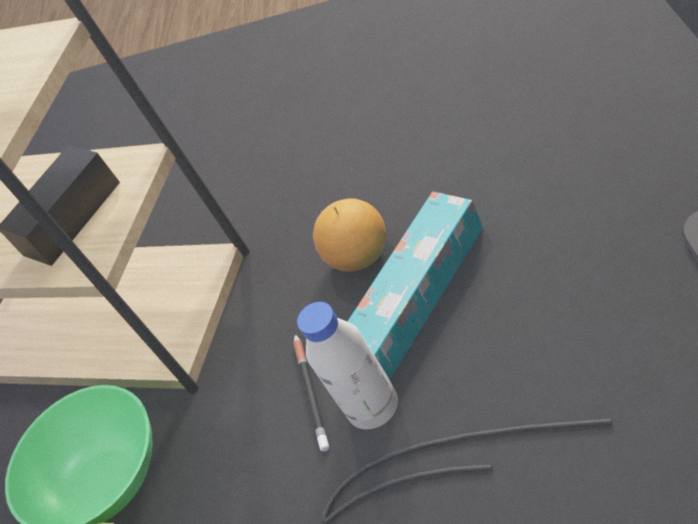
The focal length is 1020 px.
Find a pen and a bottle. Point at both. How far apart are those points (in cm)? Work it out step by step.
Pen: pixel (310, 395), depth ≈ 92.1 cm
Bottle: pixel (347, 367), depth ≈ 81.8 cm
Gap in the image plane ≈ 4.9 cm
Depth gap = 92.1 - 81.8 = 10.3 cm
Total distance = sqrt(gap in the image plane^2 + depth gap^2) = sqrt(4.9^2 + 10.3^2) = 11.4 cm
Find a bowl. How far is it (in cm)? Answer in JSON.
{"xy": [81, 458], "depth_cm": 97.6}
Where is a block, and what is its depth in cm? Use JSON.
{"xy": [64, 199], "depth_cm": 90.4}
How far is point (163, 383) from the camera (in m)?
0.99
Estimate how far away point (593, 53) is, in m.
1.08
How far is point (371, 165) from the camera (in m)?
1.10
